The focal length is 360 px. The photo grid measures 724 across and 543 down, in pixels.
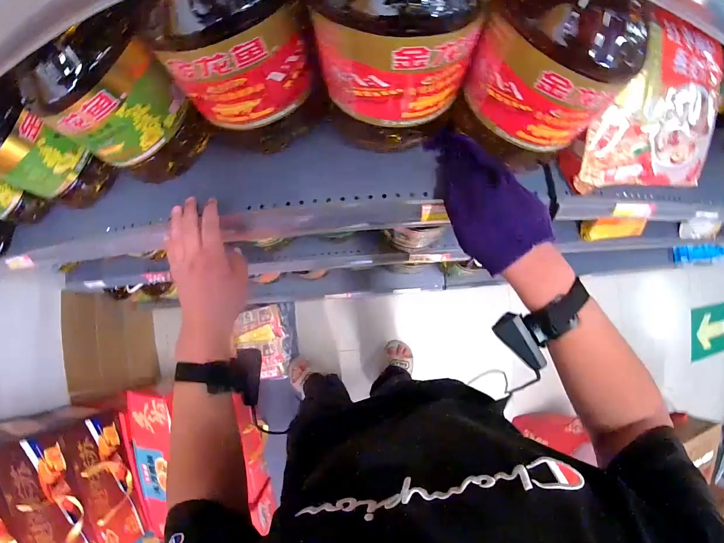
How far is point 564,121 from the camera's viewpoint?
27.8 cm

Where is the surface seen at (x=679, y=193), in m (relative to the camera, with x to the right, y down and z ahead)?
(0.550, -0.139, 0.424)

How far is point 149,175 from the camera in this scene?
0.443 meters

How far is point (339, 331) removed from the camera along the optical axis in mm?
1355

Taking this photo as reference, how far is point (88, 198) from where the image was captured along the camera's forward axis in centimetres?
44.7

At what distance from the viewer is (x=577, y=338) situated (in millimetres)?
306

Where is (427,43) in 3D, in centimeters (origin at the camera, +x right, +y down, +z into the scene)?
(4.9, -16.7, 22.1)

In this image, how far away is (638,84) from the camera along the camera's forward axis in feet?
0.998

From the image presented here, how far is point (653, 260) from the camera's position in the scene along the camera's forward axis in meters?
1.177

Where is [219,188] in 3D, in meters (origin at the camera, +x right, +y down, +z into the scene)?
(-0.200, -0.117, 0.466)

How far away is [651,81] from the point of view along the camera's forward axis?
0.298 m

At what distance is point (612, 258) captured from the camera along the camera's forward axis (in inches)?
46.02
